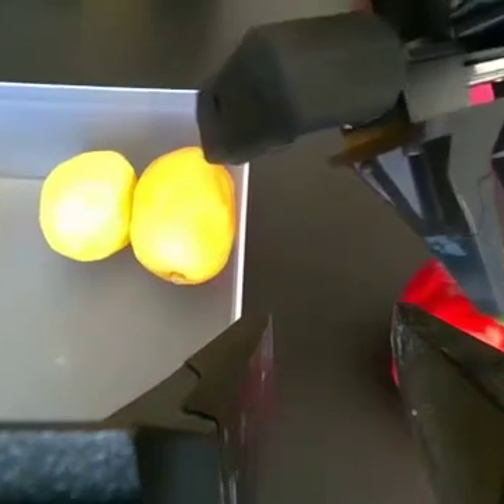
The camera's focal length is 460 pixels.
Turning the picture 90 degrees anticlockwise into portrait, which half would hold the lemon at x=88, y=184, the bottom or top?
A: bottom
B: top
A
Where would you grab the lemon, its right or left side, to pull it out toward the nearest side edge of the image?
A: left
B: right
A
